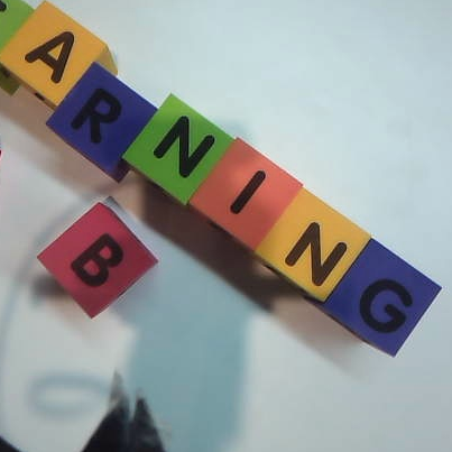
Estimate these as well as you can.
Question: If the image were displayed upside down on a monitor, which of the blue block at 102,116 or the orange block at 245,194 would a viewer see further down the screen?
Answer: The blue block.

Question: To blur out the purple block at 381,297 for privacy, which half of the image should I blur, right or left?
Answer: Right.

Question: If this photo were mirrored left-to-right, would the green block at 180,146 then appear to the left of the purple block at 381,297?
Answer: No.

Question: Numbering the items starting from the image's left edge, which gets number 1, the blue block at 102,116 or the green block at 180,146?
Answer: The blue block.

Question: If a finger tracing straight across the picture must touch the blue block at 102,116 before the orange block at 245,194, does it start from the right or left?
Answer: Left.

